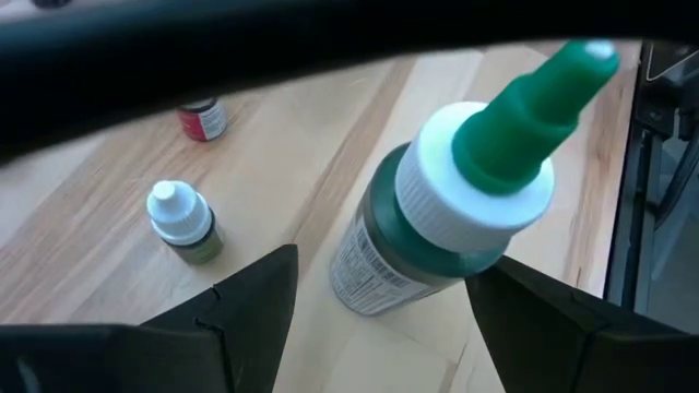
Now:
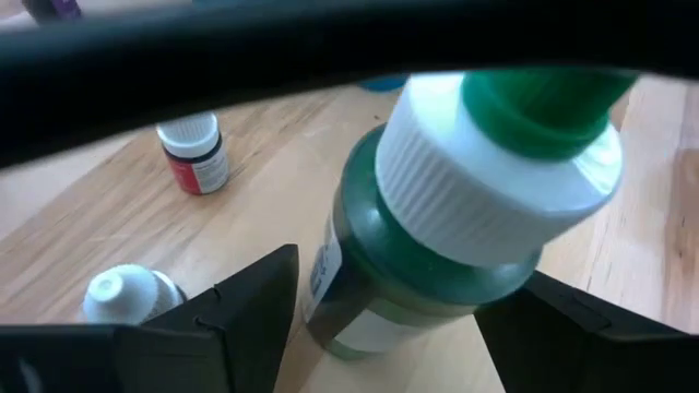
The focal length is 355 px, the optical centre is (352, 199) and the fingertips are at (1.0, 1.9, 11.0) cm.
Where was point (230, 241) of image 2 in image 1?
[235, 178]
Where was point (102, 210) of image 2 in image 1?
[129, 158]
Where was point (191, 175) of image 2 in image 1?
[198, 123]
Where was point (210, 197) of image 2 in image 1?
[213, 142]
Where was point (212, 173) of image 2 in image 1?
[214, 120]
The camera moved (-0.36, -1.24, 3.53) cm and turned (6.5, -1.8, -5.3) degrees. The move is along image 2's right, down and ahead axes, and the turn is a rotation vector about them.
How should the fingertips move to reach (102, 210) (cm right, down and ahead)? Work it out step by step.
Same point in image 1: (129, 158)
Lens distortion: small
Without the rotation = (129, 158) rotated by (-6.5, 1.8, 5.3) degrees = (149, 179)
Parallax in x = 149 − 102 = 47 px
Pixels from centre = 149 − 352 = -203 px
Depth = (focal length × move right − pixels from centre × move ahead) ÷ parallax = (355 × (-0.36) − (-203) × 3.53) ÷ 47 = (-127.8 − (-716.59)) ÷ 47 = 588.79 ÷ 47 = 12.5 cm
Right of the camera = (x − centre x) × depth ÷ focal length = (102 − 352) × 12.5 ÷ 355 = -8.8 cm
Down from the camera = (y − centre y) × depth ÷ focal length = (210 − 199) × 12.5 ÷ 355 = 0.4 cm
Offset = (right, down, depth) − fingertips = (-8.8, 0.4, 12.5) − (1.0, 1.9, 11.0) = (-9.8, -1.5, 1.5) cm
Between the fingers? no
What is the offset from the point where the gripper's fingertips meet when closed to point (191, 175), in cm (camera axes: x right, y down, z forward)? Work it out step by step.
Same point in image 1: (198, 123)
Lens distortion: small
Without the rotation = (198, 123) rotated by (-6.5, 1.8, 5.3) degrees = (219, 152)
Parallax in x = 219 − 191 = 28 px
Pixels from centre = 219 − 352 = -133 px
Depth = (focal length × move right − pixels from centre × move ahead) ÷ parallax = (355 × (-0.36) − (-133) × 3.53) ÷ 28 = (-127.8 − (-469.49)) ÷ 28 = 341.69 ÷ 28 = 12.2 cm
Right of the camera = (x − centre x) × depth ÷ focal length = (191 − 352) × 12.2 ÷ 355 = -5.5 cm
Down from the camera = (y − centre y) × depth ÷ focal length = (175 − 199) × 12.2 ÷ 355 = -0.8 cm
Offset = (right, down, depth) − fingertips = (-5.5, -0.8, 12.2) − (1.0, 1.9, 11.0) = (-6.5, -2.7, 1.2) cm
Between the fingers? no
